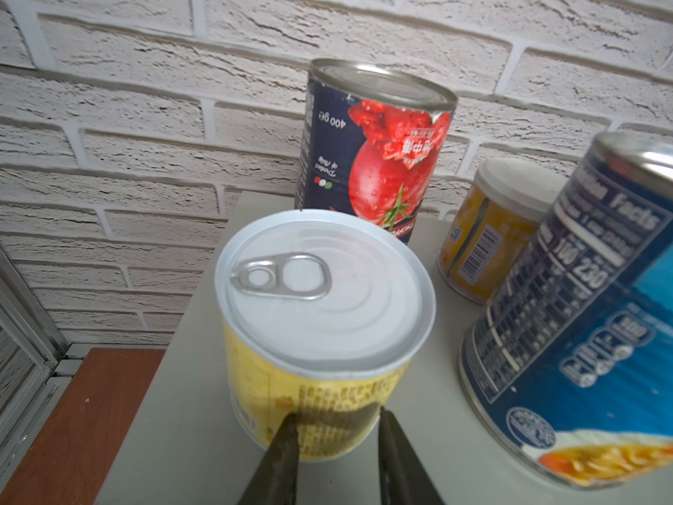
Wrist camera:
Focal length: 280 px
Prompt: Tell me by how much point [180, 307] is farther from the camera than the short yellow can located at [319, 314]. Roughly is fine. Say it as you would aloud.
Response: Three hundred ninety-seven millimetres

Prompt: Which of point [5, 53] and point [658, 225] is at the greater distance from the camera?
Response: Point [5, 53]

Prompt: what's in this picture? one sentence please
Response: a few food cans stand on a grey surface in front of a white brick wall, with dark gripper fingertips poking in at the bottom.

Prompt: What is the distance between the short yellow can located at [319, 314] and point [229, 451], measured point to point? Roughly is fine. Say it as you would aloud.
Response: Seventy-one millimetres

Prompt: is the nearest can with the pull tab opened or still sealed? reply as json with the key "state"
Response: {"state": "sealed"}

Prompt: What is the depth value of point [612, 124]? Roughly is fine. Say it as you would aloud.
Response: Three hundred fifty-nine millimetres

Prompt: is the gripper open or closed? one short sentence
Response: the gripper is open, with a gap between its fingers.

